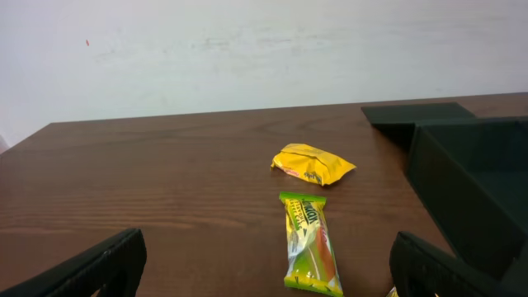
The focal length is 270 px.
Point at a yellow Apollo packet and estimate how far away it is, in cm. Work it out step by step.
Position in the image: (308, 163)
Edges: (280, 153), (341, 175)
Apparent size = sqrt((341 - 280)**2 + (175 - 153)**2) = 65 px
Real size ~ 9.6 cm
Distance = focal length * real size / apparent size = 270 * 9.6 / 65 = 39.9 cm
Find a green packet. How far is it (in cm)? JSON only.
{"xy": [312, 275], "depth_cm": 23.9}
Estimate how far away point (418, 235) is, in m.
0.292
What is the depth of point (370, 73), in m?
0.601
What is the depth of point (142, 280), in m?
0.271
